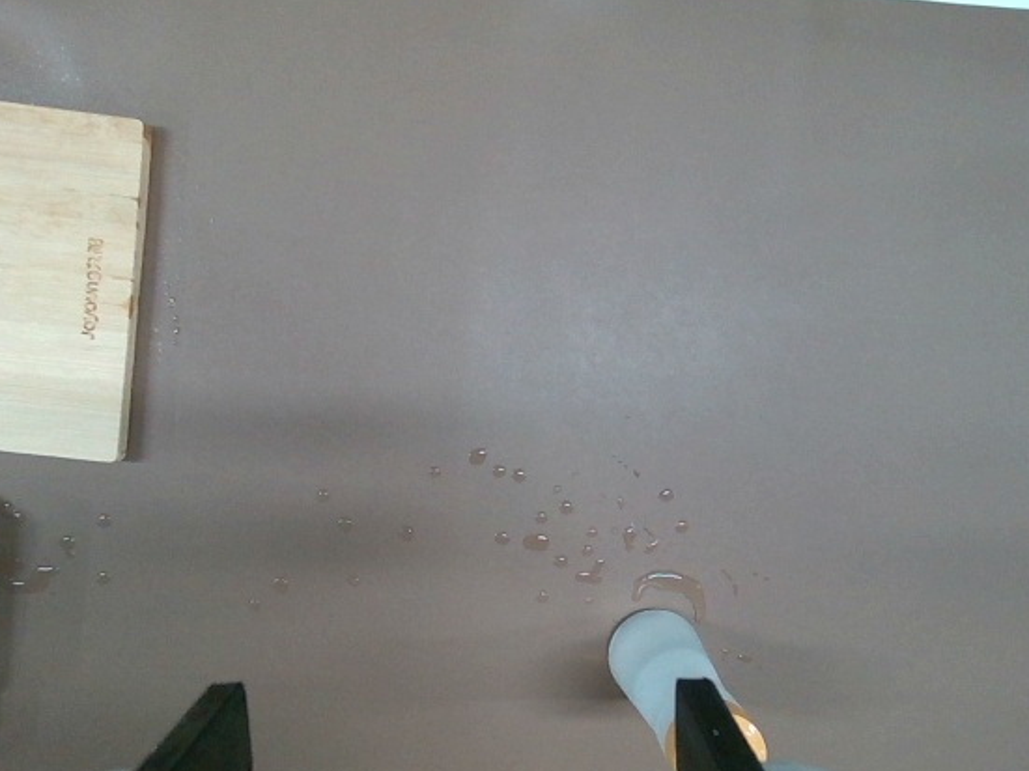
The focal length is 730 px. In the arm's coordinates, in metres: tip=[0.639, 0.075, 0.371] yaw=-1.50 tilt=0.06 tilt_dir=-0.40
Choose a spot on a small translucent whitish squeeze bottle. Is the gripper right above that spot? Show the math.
Small translucent whitish squeeze bottle: at (654, 648)
Spot straight below the gripper: (479, 474)
Offset right in the picture ≈ 0.123 m
Offset up in the picture ≈ -0.123 m
Picture right, in the arm's axes = (cos(yaw), sin(yaw)) = (cos(-1.50), sin(-1.50)) = (0.071, -0.997)
Picture up, in the arm's axes = (-sin(yaw), cos(yaw)) = (0.997, 0.071)
Move = offset right · picture right + offset up · picture up = 0.123 · (0.071, -0.997) + (-0.123) · (0.997, 0.071) = (-0.114, -0.131) m
Goal = tip + move = (0.639, 0.075) + (-0.114, -0.131) = (0.525, -0.056) m
Distance to move = √((-0.114)² + (-0.131)²) = 0.174 m
Lined up (within 0.02 m)? 0.174 ≥ 0.02, so no
